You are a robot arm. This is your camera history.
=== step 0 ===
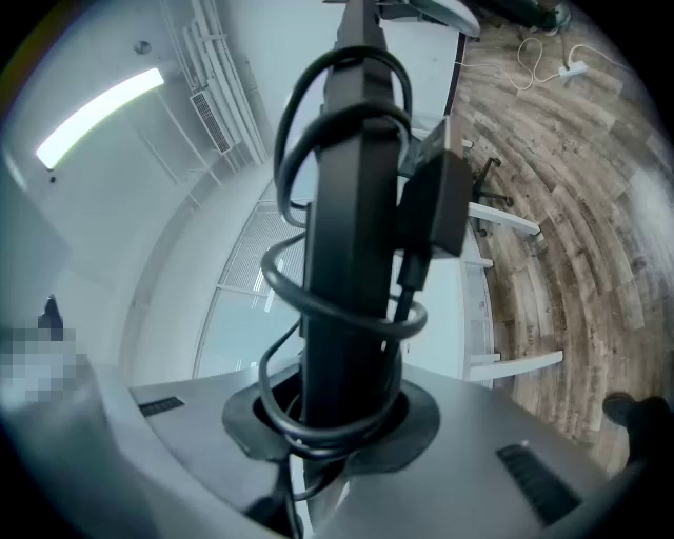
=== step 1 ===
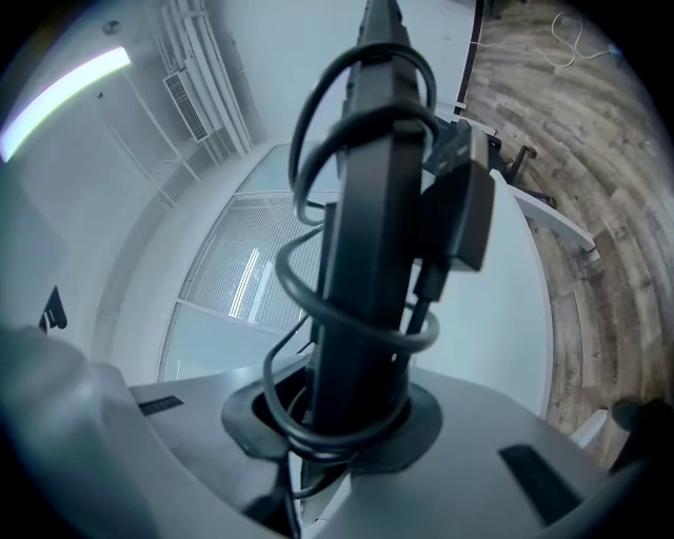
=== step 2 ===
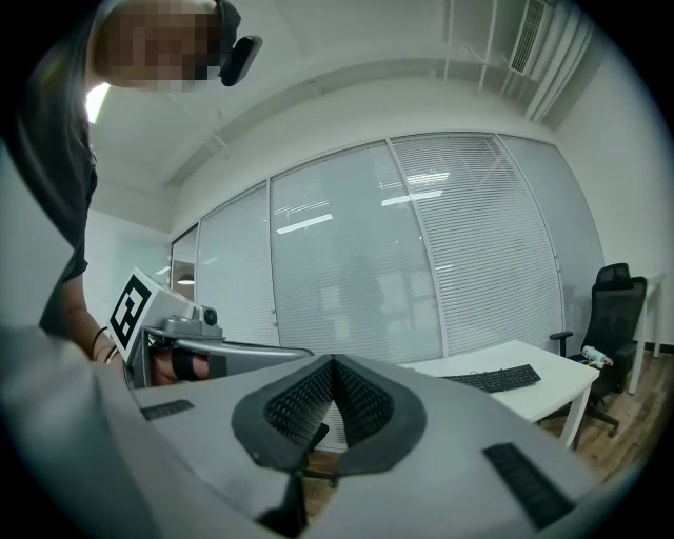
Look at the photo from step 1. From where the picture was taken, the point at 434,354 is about 0.60 m away.
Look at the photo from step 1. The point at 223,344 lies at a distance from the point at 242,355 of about 0.15 m.
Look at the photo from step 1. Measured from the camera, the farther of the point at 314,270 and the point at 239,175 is the point at 239,175.
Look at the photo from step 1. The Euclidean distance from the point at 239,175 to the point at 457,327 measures 2.22 m.
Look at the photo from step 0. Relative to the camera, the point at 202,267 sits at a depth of 1.32 m.
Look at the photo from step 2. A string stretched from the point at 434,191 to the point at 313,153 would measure 1.01 m.
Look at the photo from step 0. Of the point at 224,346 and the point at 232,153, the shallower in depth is the point at 224,346.
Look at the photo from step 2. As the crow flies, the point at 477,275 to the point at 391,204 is 0.69 m.
